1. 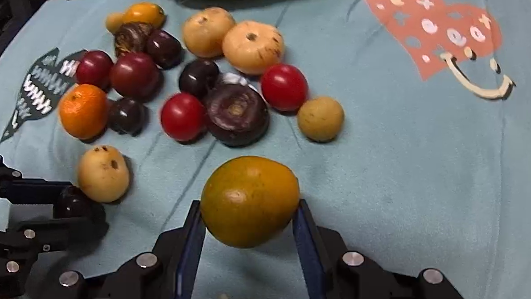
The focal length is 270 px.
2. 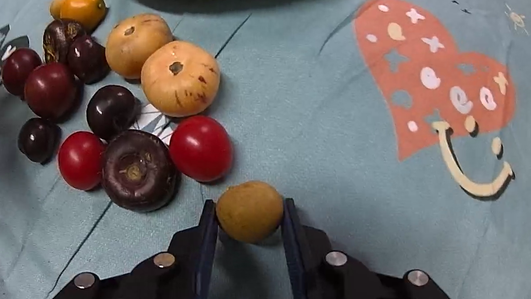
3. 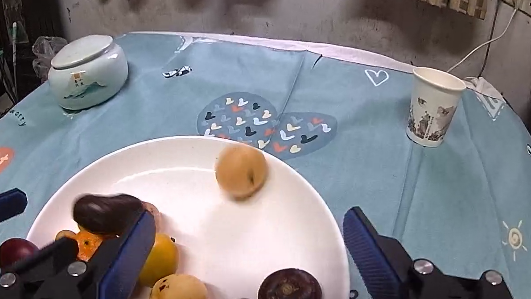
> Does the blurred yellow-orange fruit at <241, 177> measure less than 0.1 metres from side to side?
yes
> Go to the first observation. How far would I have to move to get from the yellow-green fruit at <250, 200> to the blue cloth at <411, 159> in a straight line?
The distance is about 0.115 metres.
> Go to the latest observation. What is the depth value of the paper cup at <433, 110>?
Roughly 0.261 metres.
